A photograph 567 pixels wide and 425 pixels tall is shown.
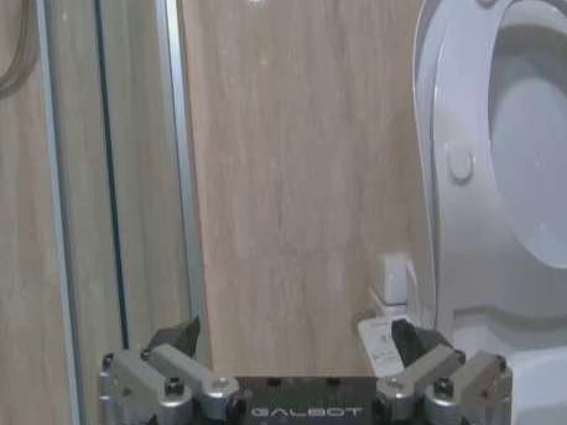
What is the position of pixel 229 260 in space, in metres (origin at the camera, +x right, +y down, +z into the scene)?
(-0.124, 0.082, 0.923)

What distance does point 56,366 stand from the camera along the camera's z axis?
0.941 meters

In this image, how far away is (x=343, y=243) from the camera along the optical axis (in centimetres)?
93.9

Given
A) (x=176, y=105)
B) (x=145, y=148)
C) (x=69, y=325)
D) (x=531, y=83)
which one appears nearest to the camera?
(x=69, y=325)

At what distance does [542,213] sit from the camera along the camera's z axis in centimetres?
64.6

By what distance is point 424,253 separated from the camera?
1.973ft

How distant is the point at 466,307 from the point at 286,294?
44.2cm

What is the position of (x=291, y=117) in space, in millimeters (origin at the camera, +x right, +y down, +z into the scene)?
(18, -167, 936)

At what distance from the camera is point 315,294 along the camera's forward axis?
930mm

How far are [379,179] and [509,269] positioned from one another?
0.421 metres

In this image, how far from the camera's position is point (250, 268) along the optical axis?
923 millimetres

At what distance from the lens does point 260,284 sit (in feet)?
3.023

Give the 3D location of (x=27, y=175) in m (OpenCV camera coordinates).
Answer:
(-0.604, -0.066, 0.941)

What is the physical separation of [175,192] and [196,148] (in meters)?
0.094

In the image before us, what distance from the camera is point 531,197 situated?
25.61 inches

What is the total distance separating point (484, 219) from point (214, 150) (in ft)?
1.940

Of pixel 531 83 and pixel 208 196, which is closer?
pixel 531 83

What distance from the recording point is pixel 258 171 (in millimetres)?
932

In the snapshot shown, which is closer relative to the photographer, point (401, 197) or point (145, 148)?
point (145, 148)

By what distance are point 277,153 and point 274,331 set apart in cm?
30.6

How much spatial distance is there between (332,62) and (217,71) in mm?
271

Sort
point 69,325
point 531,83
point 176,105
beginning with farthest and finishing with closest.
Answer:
point 176,105 > point 531,83 > point 69,325

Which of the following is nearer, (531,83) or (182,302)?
(531,83)
